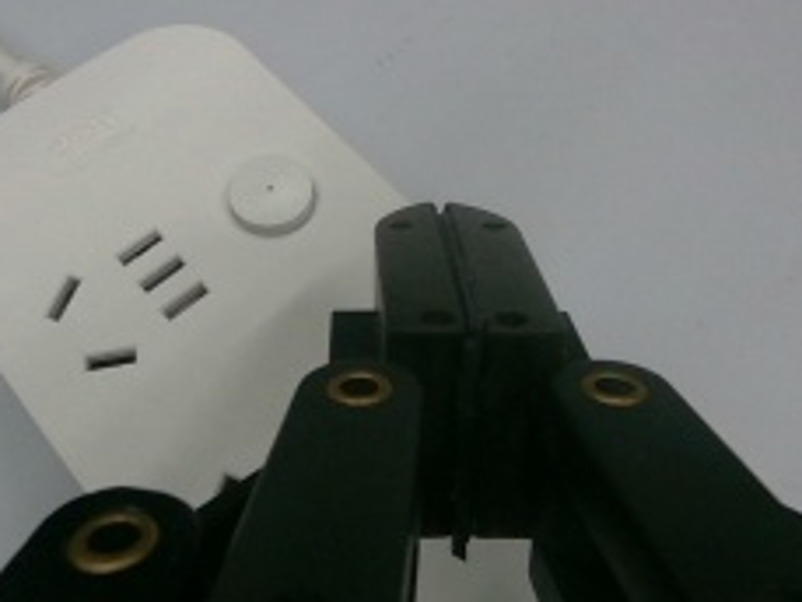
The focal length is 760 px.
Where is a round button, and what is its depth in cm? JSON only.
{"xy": [267, 190], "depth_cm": 12.6}
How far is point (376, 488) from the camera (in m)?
0.06
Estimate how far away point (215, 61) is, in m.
0.14
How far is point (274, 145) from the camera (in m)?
0.13
